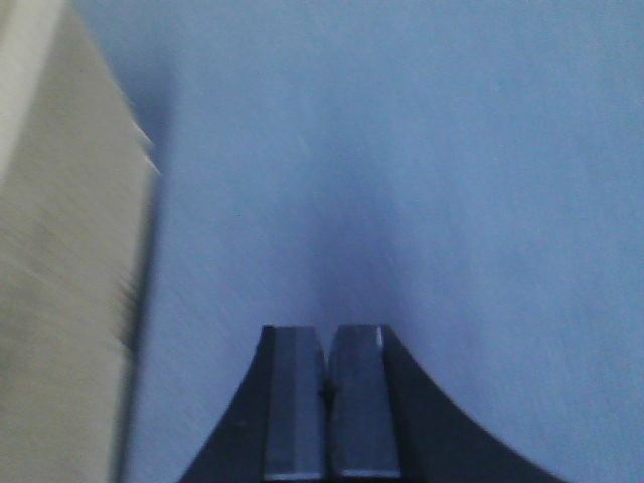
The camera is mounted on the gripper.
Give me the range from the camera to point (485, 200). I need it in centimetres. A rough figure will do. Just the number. 41
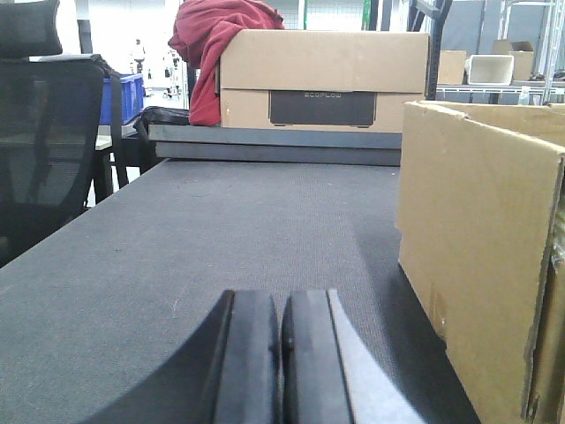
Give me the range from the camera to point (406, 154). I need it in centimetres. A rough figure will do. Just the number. 46
